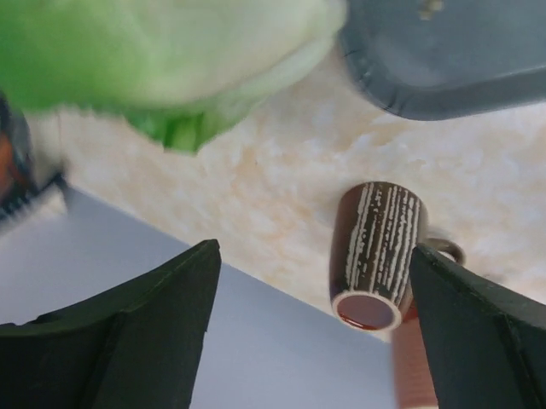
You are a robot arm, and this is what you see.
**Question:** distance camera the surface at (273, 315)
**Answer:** 416 mm

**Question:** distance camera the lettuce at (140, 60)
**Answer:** 154 mm

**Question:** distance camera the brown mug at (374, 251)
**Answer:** 214 mm

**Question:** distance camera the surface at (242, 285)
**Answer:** 422 mm

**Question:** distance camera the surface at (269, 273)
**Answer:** 366 mm

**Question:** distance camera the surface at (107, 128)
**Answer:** 309 mm

